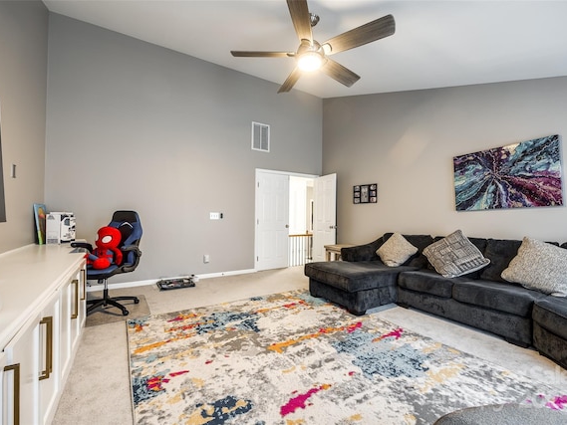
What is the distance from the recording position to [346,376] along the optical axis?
1.87 m

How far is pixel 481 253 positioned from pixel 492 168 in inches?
44.6

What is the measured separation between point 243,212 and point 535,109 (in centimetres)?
430

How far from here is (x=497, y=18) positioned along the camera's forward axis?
2.46 m

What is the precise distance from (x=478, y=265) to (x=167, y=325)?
3483 millimetres

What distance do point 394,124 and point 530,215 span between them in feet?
7.52

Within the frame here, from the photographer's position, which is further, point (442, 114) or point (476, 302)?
point (442, 114)

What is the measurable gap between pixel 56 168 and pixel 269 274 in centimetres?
361

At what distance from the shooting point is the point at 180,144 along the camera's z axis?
169 inches

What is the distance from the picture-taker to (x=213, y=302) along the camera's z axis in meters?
3.33

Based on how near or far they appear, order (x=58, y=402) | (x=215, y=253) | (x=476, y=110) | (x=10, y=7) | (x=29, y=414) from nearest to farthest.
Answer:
(x=29, y=414) → (x=58, y=402) → (x=10, y=7) → (x=476, y=110) → (x=215, y=253)

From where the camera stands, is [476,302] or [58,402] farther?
[476,302]

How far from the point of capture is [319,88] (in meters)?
5.34

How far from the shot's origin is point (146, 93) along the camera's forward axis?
13.2 ft

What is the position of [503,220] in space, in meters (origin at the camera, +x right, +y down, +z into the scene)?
(2.77, 0.10, 3.40)

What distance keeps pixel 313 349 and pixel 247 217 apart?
10.3ft

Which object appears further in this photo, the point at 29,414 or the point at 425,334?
the point at 425,334

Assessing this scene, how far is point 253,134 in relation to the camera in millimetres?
5071

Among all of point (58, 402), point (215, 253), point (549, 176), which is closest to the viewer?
point (58, 402)

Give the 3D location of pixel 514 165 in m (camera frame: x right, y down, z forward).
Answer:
(2.83, -0.57, 3.31)

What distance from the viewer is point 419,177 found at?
13.9 feet

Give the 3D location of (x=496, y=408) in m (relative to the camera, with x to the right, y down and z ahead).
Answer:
(0.80, 0.74, 1.02)

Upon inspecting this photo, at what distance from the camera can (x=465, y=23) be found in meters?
2.63
